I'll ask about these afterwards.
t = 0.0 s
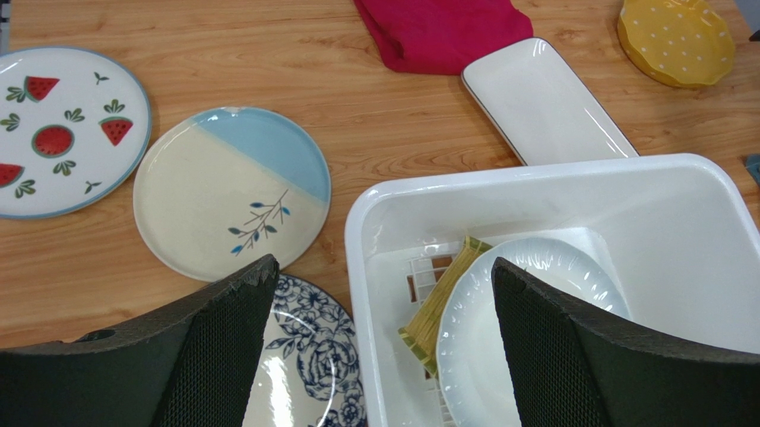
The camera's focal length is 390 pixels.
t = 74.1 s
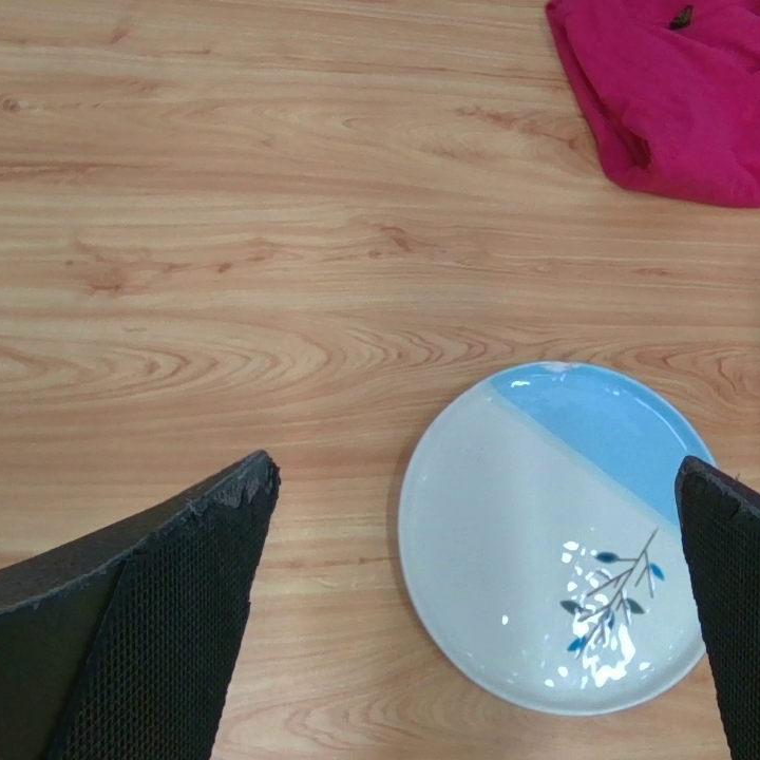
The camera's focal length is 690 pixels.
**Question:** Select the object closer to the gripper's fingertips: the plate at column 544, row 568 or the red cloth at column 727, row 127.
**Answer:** The plate.

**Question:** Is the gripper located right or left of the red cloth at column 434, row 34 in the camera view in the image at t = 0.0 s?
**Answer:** Left.

